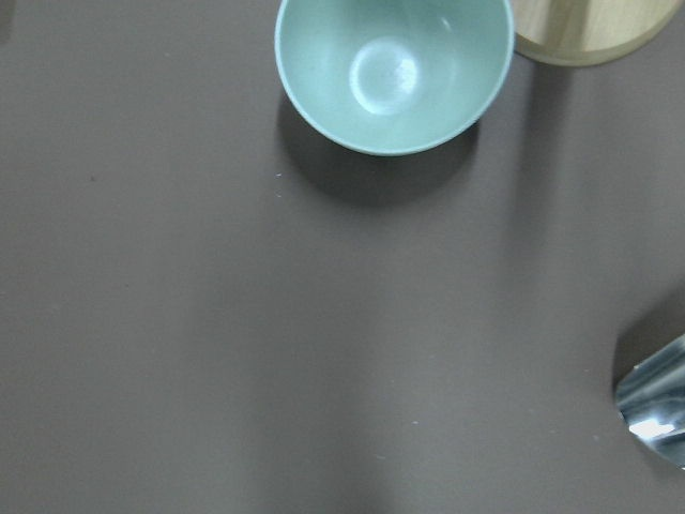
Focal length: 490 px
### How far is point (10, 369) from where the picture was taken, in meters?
0.346

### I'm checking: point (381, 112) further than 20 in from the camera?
No

